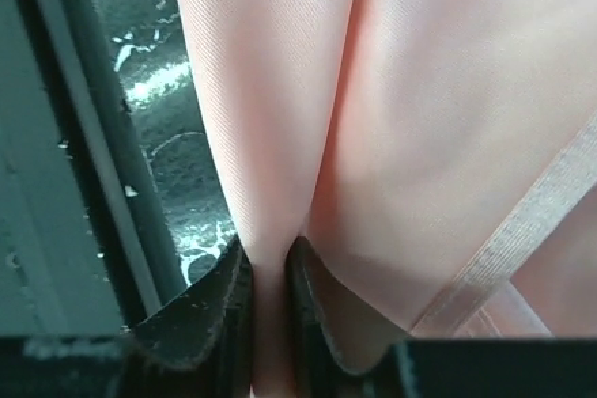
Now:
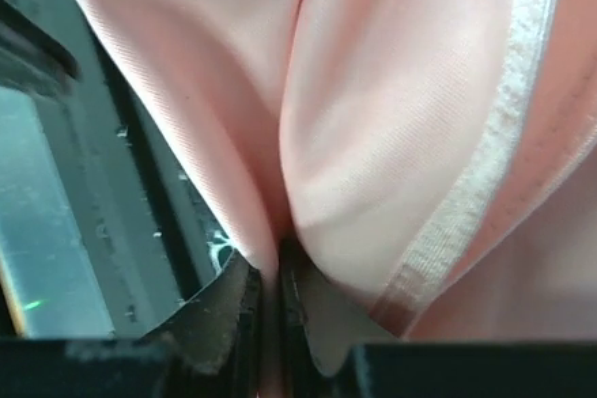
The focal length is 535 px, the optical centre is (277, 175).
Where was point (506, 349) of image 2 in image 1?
on the gripper
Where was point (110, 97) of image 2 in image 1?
[49, 104]
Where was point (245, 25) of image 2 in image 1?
[333, 6]
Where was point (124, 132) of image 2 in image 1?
[64, 143]
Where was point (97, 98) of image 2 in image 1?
[27, 107]
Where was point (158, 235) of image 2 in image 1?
[100, 256]
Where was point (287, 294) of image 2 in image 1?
on the gripper
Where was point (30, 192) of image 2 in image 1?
out of view
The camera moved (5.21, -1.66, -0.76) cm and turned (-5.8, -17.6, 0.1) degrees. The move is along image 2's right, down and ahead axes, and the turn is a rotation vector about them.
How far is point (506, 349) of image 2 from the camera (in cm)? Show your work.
In image 1: it moves with the camera, so can't triangulate
Estimated depth ≈ 3.4 cm
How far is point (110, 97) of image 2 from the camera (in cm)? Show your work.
In image 1: (49, 104)
Lens distortion: small
Without the rotation = (49, 104) rotated by (5.8, 17.6, -0.1) degrees = (223, 55)
Shift in x = 223 − 110 = 113 px
Pixels from centre = 223 − 277 = -54 px
Depth = (focal length × move right − pixels from centre × move ahead) ÷ shift = (535 × 5.21 − (-54) × (-0.76)) ÷ 113 = (2787.35 − 41.04) ÷ 113 = 2746.31 ÷ 113 = 24.3 cm
